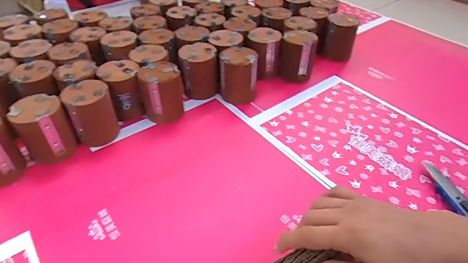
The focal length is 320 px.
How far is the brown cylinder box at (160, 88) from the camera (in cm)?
65.9
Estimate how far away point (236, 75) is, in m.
0.669
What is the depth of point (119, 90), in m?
0.622
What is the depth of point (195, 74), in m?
0.675
